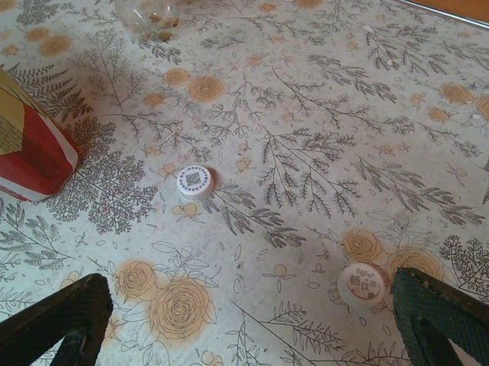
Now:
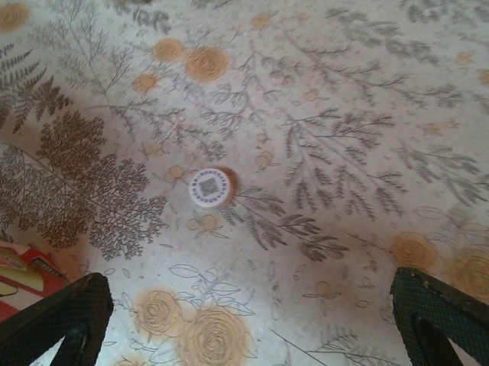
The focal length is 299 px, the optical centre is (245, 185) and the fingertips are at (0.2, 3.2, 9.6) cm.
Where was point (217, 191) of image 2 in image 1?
[200, 183]
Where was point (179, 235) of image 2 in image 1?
[163, 218]
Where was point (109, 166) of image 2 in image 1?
[114, 160]
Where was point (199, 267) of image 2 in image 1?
[176, 244]
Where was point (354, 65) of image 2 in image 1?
[326, 97]
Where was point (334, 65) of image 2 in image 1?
[309, 96]
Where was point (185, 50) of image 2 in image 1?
[190, 77]
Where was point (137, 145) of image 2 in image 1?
[140, 145]
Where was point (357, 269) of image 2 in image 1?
[312, 256]
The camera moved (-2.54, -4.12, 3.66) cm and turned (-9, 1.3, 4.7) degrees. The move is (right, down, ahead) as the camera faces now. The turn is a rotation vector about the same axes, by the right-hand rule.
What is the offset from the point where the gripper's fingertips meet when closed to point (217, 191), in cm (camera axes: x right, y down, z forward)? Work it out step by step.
Same point in image 1: (200, 183)
Lens distortion: small
Without the rotation = (200, 183) rotated by (9, -1.3, -4.7) degrees = (190, 140)
Shift in y = 140 - 191 = -51 px
Pixels from centre = 140 - 185 = -45 px
Depth = (focal length × move down - pixels from centre × move ahead) / shift = (299 × (-4.12) - (-45) × 3.66) / (-51) = (-1231.88 - (-164.7)) / (-51) = -1067.18 / (-51) = 20.9 cm
Right of the camera = (x - centre x) × depth / focal length = (217 - 245) × 20.9 / 299 = -2.0 cm
Down from the camera = (y - centre y) × depth / focal length = (191 - 185) × 20.9 / 299 = 0.4 cm
From the fingertips = (right, down, depth) - fingertips = (-2.0, 0.4, 20.9) - (0.2, 3.2, 9.6) = (-2.2, -2.8, 11.3) cm
Would closing now pinch that exact spot? no
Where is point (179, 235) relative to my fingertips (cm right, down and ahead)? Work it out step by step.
Same point in image 1: (163, 218)
Lens distortion: small
Without the rotation = (163, 218) rotated by (9, -1.3, -4.7) degrees = (157, 178)
Shift in y = 178 - 235 = -57 px
Pixels from centre = 178 - 185 = -7 px
Depth = (focal length × move down - pixels from centre × move ahead) / shift = (299 × (-4.12) - (-7) × 3.66) / (-57) = (-1231.88 - (-25.62)) / (-57) = -1206.26 / (-57) = 21.2 cm
Right of the camera = (x - centre x) × depth / focal length = (179 - 245) × 21.2 / 299 = -4.7 cm
Down from the camera = (y - centre y) × depth / focal length = (235 - 185) × 21.2 / 299 = 3.5 cm
From the fingertips = (right, down, depth) - fingertips = (-4.7, 3.5, 21.2) - (0.2, 3.2, 9.6) = (-4.9, 0.3, 11.6) cm
Would closing now pinch that exact spot? no
